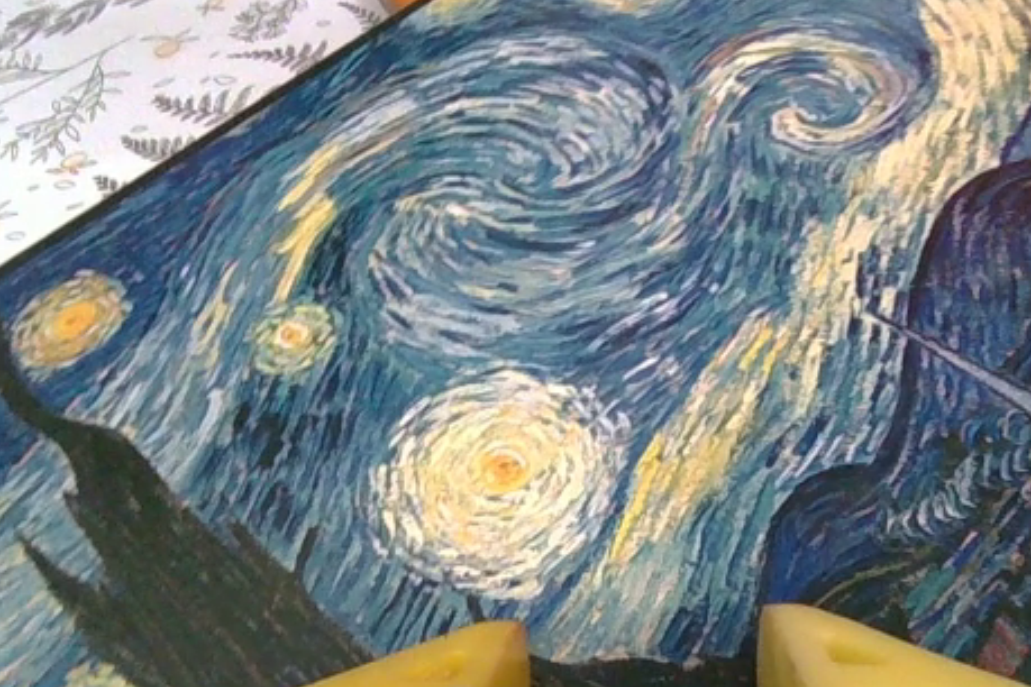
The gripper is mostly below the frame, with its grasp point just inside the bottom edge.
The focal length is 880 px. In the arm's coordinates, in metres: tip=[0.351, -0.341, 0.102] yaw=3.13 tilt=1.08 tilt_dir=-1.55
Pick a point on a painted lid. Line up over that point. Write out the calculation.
Painted lid: at (576, 205)
Going straight down, the gripper lands at: (646, 665)
Gap right in the image ~ -0.009 m
Gap up in the image ~ 0.067 m
Image right, in the arm's axes = (cos(yaw), sin(yaw)) = (cos(3.13), sin(3.13)) = (-1.000, 0.012)
Image up, in the arm's axes = (-sin(yaw), cos(yaw)) = (-0.012, -1.000)
Move = gap right * image right + gap up * image up = -0.009 * (-1.000, 0.012) + 0.067 * (-0.012, -1.000) = (0.008, -0.067) m
New position = tip + move = (0.351, -0.341) + (0.008, -0.067) = (0.359, -0.408) m
Distance to move = sqrt(0.008**2 + (-0.067)**2) = 0.067 m
Lined up already (within 0.02 m)? 0.067 >= 0.02, so no
